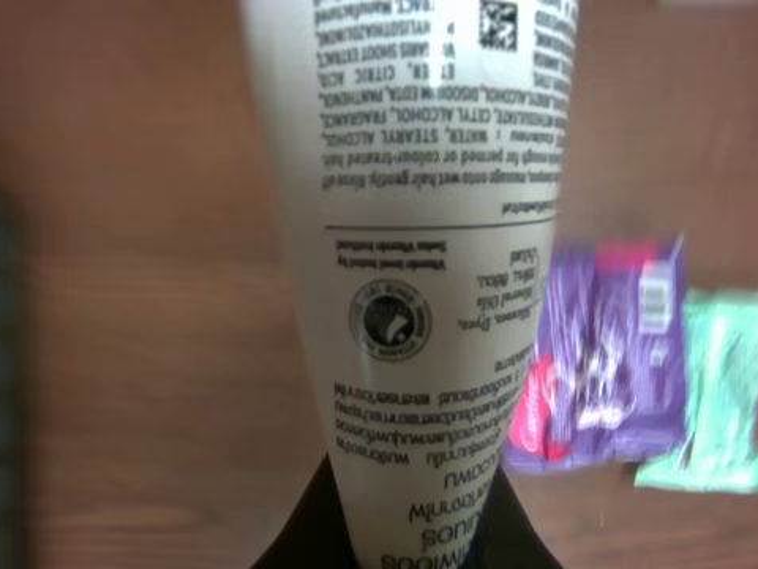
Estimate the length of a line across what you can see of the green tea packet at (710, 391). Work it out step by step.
Physical size: about 12.4 cm
Endpoints: (707, 490), (715, 293)
Size in the image = sqrt((715 - 707)^2 + (490 - 293)^2) = 197 px
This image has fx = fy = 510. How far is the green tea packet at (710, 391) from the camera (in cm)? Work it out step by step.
Depth = focal length * physical size / size in the image = 510 * 12.4 / 197 = 32.1 cm
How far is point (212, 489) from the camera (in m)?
0.342
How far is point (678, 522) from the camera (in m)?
0.345
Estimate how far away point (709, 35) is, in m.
0.356
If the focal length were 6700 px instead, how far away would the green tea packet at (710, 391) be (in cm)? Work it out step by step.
Depth = focal length * physical size / size in the image = 6700 * 12.4 / 197 = 421.7 cm
